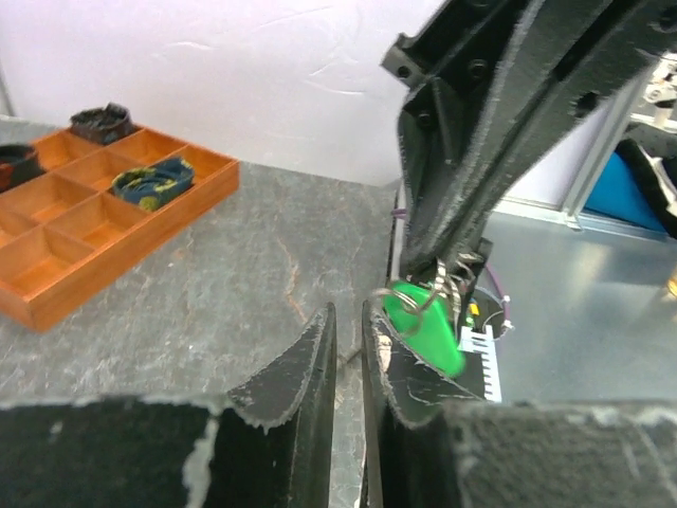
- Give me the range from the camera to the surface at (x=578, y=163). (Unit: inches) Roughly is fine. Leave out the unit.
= 29
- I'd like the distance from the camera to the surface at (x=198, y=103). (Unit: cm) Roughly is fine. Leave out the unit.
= 77
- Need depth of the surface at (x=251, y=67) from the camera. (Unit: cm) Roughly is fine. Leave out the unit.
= 72
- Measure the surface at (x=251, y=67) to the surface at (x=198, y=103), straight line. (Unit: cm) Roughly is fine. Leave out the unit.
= 12
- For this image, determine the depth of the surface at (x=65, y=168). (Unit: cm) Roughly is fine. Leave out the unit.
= 62
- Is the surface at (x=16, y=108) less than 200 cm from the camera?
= yes
